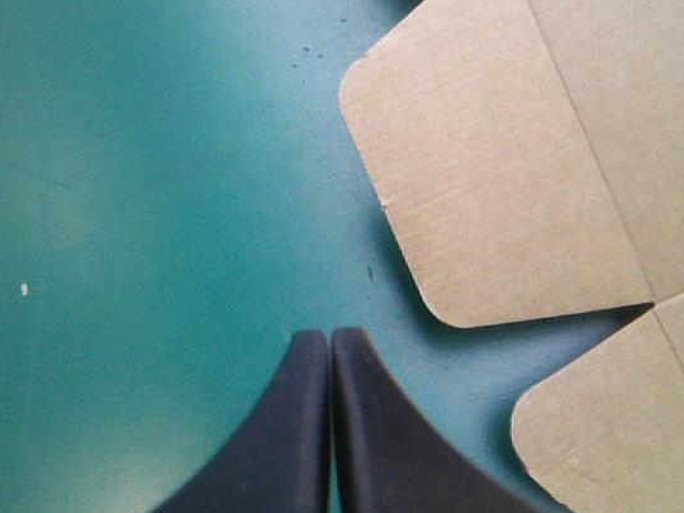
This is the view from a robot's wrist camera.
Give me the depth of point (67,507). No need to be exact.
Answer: Point (67,507) sits about 12 in away.
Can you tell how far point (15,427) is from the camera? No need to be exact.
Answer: Somewhere near 13 in.
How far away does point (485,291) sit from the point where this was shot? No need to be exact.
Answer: 11 in or so.
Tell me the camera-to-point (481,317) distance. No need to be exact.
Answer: It's roughly 12 in from the lens.
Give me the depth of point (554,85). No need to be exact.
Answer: Approximately 10 in.
